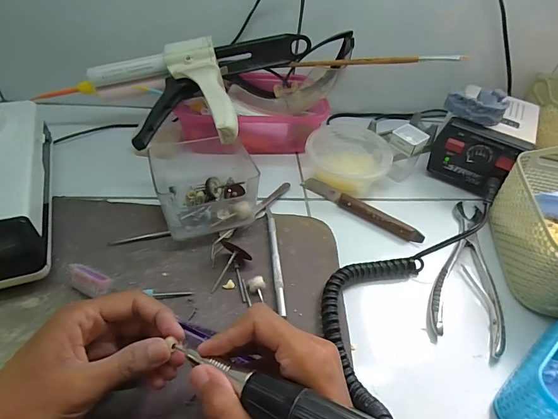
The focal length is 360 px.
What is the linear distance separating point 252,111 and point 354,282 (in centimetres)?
23.7

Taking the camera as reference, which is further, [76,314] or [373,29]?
[373,29]

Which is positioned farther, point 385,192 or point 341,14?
point 341,14

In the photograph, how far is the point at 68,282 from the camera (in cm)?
31.6

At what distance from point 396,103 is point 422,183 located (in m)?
0.165

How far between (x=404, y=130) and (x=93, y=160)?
0.387 meters

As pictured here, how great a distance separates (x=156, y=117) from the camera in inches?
15.20

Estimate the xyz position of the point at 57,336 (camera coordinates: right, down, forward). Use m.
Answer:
(-0.139, 0.079, 0.227)

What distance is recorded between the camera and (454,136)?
437 mm

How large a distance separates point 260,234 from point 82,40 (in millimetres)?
440

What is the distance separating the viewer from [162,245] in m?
0.367

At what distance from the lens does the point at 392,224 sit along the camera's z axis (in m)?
0.400

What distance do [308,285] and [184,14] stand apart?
0.597 metres

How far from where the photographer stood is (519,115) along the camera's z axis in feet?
1.473

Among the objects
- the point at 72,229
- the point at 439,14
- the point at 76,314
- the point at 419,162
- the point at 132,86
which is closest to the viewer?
the point at 76,314

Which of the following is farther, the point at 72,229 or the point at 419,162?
the point at 419,162

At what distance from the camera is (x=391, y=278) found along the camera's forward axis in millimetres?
363

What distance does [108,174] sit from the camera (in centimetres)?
45.1

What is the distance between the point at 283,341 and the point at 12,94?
0.527 m

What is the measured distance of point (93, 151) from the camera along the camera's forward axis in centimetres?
45.0

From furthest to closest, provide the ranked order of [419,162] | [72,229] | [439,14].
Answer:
[439,14] → [419,162] → [72,229]

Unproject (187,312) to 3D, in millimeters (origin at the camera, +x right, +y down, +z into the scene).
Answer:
(-79, 89, 313)

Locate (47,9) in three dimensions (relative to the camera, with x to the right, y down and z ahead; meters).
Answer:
(-0.324, -0.281, 0.509)
